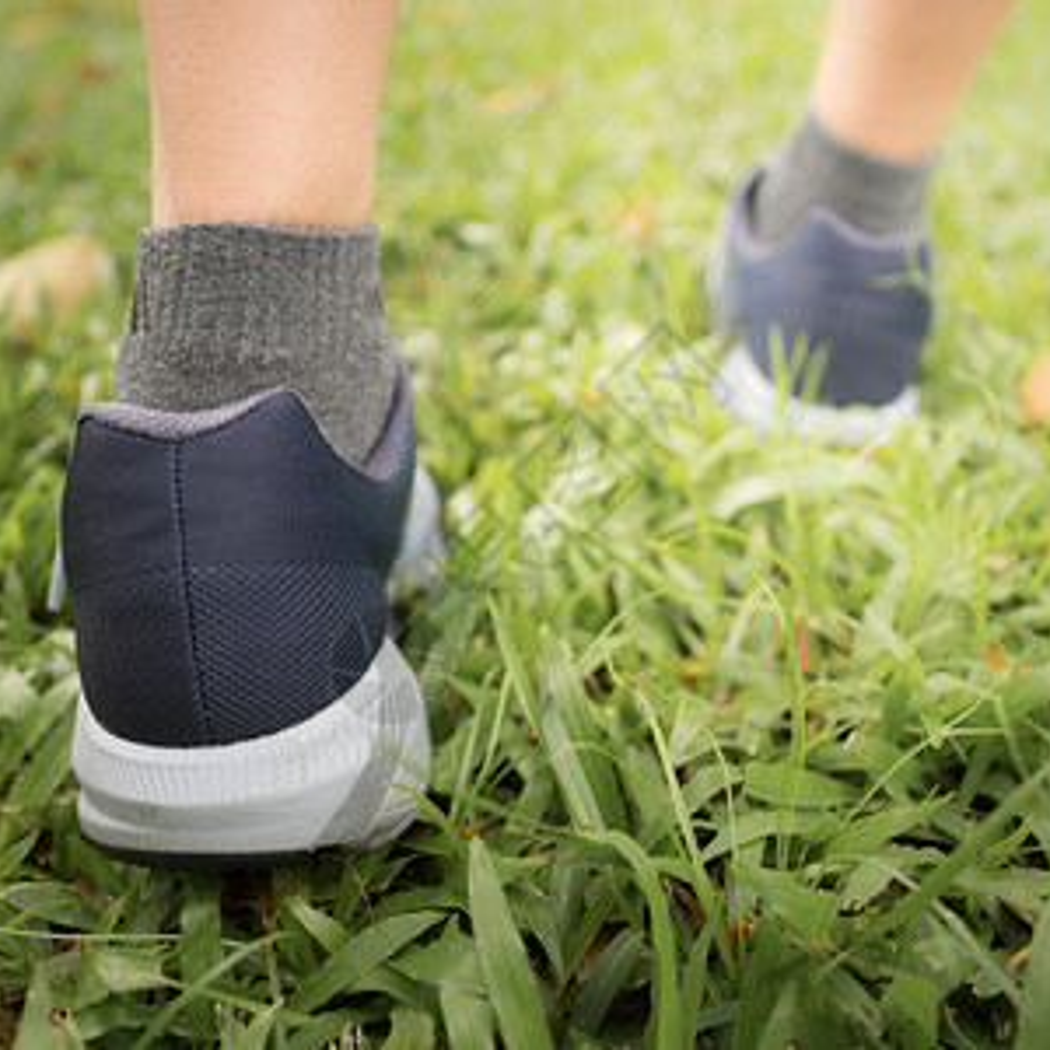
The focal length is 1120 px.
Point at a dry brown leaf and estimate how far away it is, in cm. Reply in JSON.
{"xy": [43, 281], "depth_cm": 50.7}
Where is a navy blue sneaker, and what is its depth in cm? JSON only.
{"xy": [243, 631], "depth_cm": 25.5}
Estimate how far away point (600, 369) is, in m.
0.435
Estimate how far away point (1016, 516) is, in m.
0.360
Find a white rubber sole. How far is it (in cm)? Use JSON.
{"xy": [264, 782], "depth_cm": 25.1}
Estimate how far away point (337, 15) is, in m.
0.256
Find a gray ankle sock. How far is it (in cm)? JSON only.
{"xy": [260, 323], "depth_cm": 27.5}
